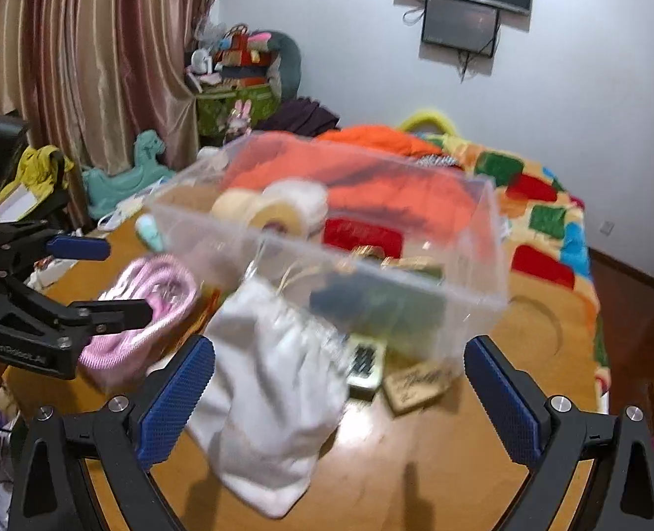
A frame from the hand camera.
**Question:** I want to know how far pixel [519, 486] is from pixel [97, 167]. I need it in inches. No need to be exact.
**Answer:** 80 inches

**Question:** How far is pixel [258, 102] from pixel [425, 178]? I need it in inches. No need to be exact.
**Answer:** 66 inches

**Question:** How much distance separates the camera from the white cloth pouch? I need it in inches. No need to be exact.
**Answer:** 5 inches

